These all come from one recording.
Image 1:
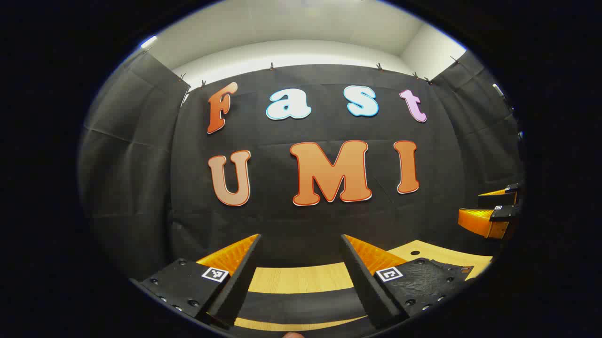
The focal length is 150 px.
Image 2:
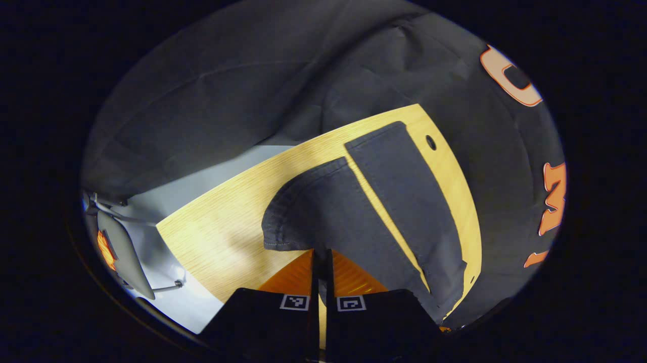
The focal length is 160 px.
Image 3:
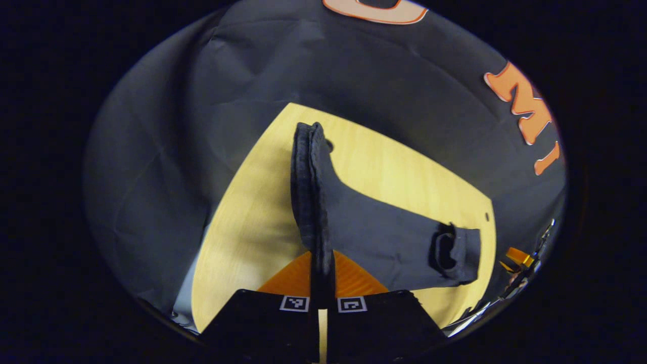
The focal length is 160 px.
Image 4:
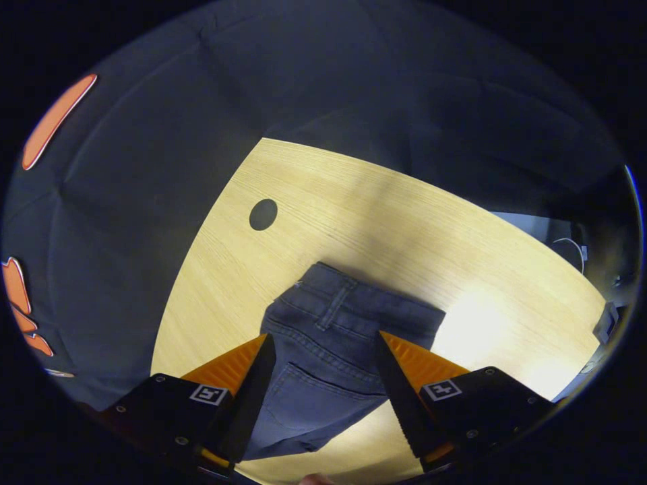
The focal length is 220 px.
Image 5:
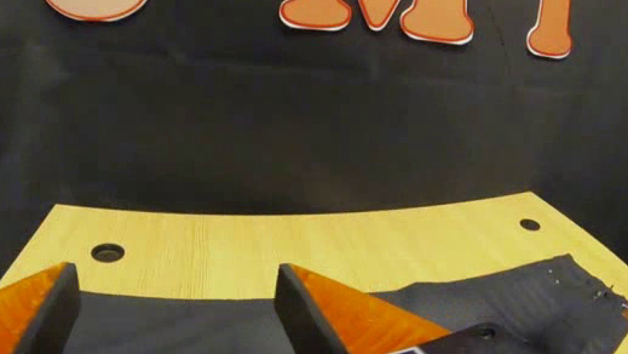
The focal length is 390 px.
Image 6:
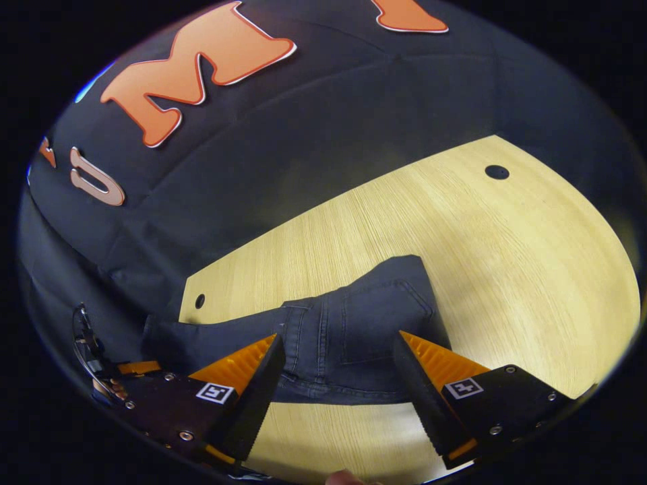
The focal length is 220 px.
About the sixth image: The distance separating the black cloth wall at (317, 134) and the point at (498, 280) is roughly 37.6 centimeters.
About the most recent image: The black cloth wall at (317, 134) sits 32.3 centimeters from the camera.
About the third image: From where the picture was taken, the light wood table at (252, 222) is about 28.8 centimeters away.
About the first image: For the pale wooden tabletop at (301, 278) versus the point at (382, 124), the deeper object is the point at (382, 124).
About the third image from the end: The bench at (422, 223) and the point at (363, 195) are 8.3 centimeters apart.
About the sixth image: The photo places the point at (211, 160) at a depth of 32.3 centimeters.
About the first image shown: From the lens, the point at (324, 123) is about 76.3 centimeters away.
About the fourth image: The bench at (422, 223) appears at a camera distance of 21.9 centimeters.
